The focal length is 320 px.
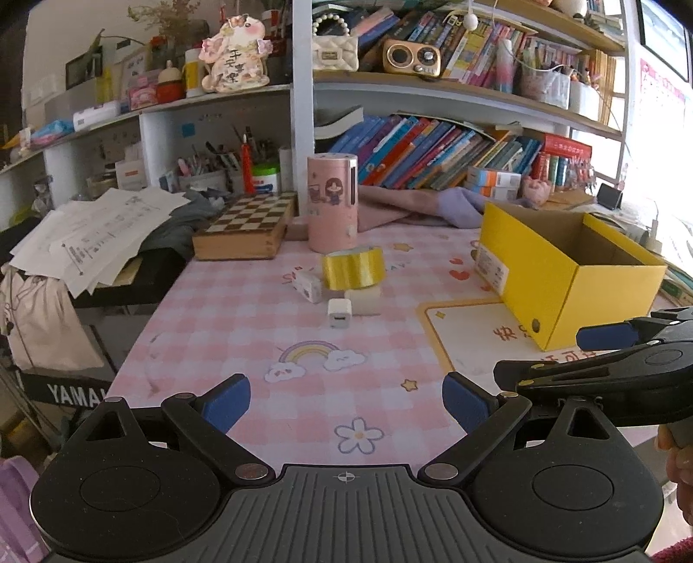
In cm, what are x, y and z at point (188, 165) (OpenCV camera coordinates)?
(-43.7, -36.4, 75.4)

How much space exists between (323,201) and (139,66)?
784mm

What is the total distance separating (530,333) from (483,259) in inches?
6.04

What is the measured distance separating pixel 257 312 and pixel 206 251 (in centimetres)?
19.4

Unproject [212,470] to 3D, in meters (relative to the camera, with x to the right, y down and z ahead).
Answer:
(-0.031, 0.039, 0.062)

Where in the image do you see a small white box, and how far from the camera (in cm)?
(308, 285), 40.6 cm

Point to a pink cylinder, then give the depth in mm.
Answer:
(332,201), 487 mm

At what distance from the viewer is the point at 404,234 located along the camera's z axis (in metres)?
0.620

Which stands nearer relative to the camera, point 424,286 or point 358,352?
point 358,352

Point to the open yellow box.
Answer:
(568, 264)

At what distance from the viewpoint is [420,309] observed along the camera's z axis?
15.94 inches

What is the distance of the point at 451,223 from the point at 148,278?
0.592 metres

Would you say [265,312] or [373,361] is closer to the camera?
[373,361]

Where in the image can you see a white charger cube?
(338,313)

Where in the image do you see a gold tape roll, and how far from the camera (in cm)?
(353, 270), 39.0 cm

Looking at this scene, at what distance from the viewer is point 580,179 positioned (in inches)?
27.65

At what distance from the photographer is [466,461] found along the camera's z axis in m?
0.062

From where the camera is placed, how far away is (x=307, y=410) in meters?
0.272

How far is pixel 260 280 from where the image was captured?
0.461m

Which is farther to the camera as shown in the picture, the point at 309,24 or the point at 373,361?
the point at 309,24

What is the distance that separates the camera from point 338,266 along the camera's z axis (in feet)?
1.281

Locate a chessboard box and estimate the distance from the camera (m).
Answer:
[245, 225], 0.523 m

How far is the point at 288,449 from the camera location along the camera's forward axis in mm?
238
